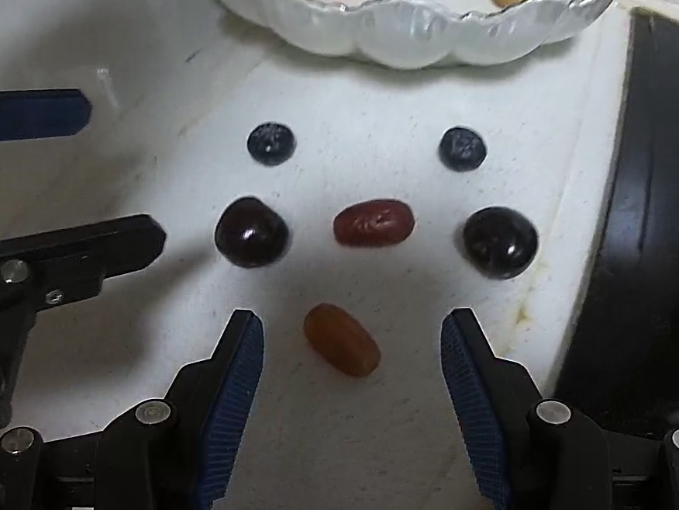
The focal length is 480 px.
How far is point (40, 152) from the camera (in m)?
0.242
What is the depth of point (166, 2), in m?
0.348
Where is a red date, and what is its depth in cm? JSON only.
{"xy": [372, 222], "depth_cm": 18.3}
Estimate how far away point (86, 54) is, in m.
0.309
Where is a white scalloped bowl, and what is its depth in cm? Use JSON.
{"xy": [423, 38], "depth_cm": 20.2}
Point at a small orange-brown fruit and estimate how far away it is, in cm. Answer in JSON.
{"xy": [340, 340], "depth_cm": 15.4}
